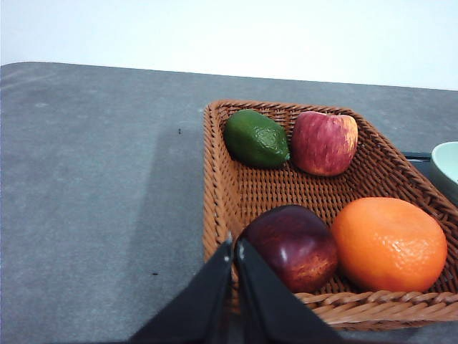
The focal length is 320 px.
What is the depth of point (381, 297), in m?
0.176
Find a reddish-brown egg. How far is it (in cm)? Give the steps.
Pixel: (289, 247)
Endpoints: (265, 213), (328, 279)
Apparent span = sqrt((328 - 265)^2 + (279 - 213)^2) = 91 px
True span ≈ 5.8 cm
Depth = focal length * true span / apparent span = 320 * 5.8 / 91 = 20.4 cm
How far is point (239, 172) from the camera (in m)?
0.367
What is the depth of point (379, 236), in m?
0.216
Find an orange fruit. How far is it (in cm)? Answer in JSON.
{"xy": [388, 244], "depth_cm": 21.2}
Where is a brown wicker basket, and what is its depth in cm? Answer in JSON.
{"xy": [222, 188], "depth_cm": 24.8}
